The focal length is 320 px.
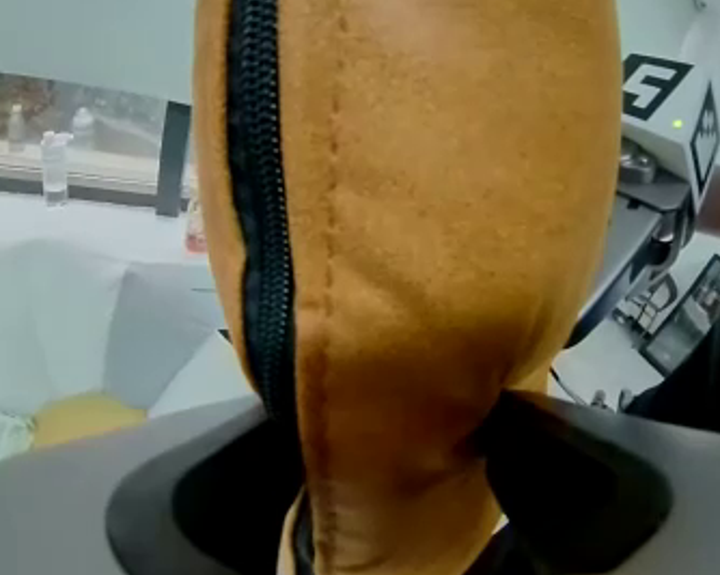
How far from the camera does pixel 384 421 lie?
0.234ft

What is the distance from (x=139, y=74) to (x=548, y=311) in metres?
1.078

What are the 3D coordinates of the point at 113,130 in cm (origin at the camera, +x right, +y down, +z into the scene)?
(-87.8, -51.0, 92.1)

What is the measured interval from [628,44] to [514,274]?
217.5cm

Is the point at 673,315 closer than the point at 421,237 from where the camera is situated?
No

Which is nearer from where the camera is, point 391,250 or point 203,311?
point 391,250

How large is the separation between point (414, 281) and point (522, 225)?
2.4 cm

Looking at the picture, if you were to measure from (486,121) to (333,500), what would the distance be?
0.096 meters

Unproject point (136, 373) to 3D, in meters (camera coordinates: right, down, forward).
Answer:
(-0.539, 0.221, 0.726)

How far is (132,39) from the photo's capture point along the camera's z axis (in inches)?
24.78

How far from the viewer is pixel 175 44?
0.676m

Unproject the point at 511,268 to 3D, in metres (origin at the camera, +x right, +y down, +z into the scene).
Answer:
(0.030, -0.003, 0.061)

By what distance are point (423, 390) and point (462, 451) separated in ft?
0.097

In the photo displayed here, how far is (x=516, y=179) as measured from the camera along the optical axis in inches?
2.11

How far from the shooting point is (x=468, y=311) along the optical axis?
62 mm

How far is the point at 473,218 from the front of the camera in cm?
5.6

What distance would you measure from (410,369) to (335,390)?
0.62 inches

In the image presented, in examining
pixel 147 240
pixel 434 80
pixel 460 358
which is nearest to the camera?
pixel 434 80

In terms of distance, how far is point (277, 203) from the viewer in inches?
2.13

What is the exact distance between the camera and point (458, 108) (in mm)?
48

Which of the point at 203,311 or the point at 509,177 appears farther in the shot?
the point at 203,311

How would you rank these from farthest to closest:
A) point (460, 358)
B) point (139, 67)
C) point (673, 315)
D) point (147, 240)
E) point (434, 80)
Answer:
point (673, 315) > point (147, 240) > point (139, 67) > point (460, 358) > point (434, 80)

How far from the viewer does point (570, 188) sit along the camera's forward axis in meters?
0.056
